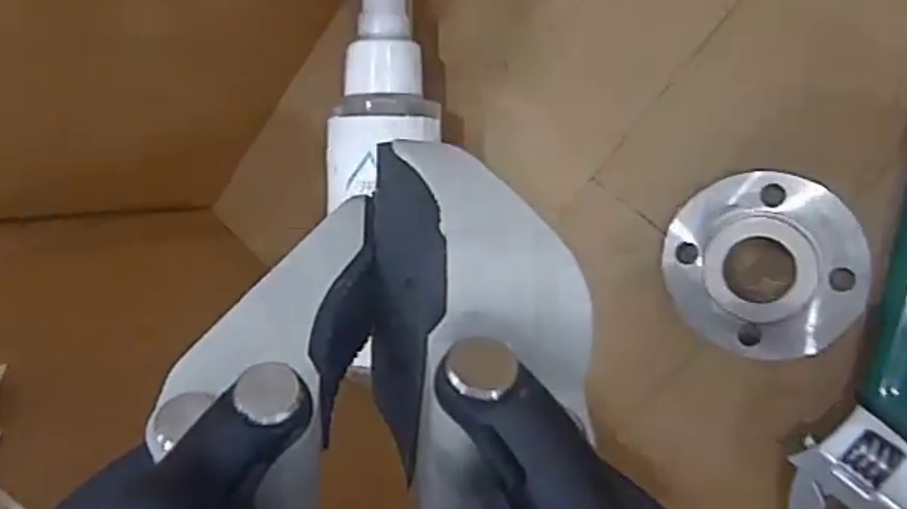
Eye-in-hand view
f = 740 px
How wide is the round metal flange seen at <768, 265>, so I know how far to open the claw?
roughly 5.7 cm

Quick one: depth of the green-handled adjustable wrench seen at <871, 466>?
roughly 20.1 cm

